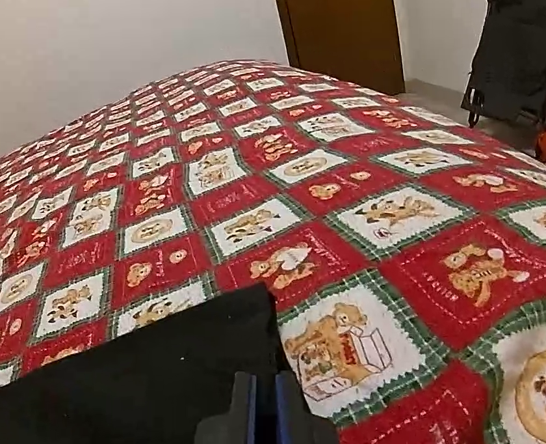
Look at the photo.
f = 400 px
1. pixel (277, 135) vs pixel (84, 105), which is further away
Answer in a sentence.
That's pixel (84, 105).
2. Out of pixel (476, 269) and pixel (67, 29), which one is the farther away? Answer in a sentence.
The farther one is pixel (67, 29).
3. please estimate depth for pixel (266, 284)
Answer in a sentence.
I'd estimate 0.277 m.
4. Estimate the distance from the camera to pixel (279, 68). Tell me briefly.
Depth: 1.136 m.
